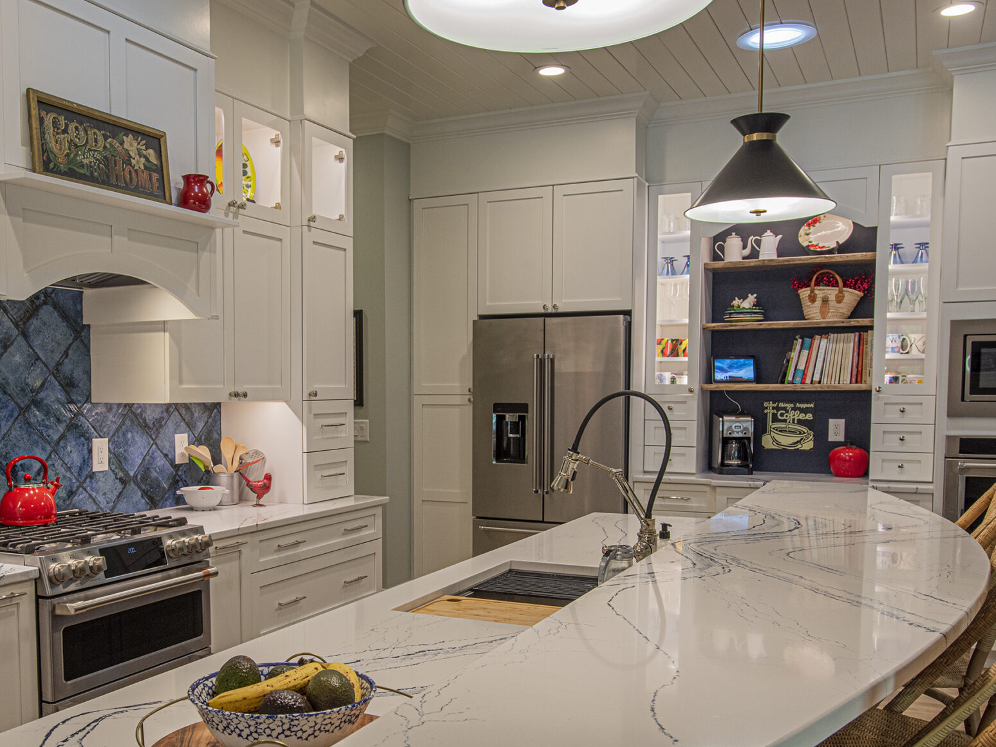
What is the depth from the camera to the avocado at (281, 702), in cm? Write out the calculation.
Edges: (256, 711), (313, 711)
Actual size parallel to the image plane ≈ 7.0 cm
Apparent size = 313 - 256 = 57 px
Focal length ≈ 970 px
Depth = focal length · actual size / apparent size = 970 · 7.0 / 57 = 119.1 cm
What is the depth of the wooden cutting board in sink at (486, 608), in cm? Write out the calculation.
Edges: (413, 612), (559, 608)
Actual size parallel to the image plane ≈ 34.6 cm
Apparent size = √((559 - 413)² + (612 - 608)²) = 146 px
Depth = focal length · actual size / apparent size = 970 · 34.6 / 146 = 229.9 cm
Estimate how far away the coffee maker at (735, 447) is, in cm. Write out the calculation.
Edges: (732, 414), (732, 473)
Actual size parallel to the image plane ≈ 33.2 cm
Apparent size = 473 - 414 = 59 px
Depth = focal length · actual size / apparent size = 970 · 33.2 / 59 = 545.8 cm
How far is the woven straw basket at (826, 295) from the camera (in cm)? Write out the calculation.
Edges: (798, 295), (863, 295)
Actual size parallel to the image plane ≈ 34.2 cm
Apparent size = 863 - 798 = 65 px
Depth = focal length · actual size / apparent size = 970 · 34.2 / 65 = 510.4 cm
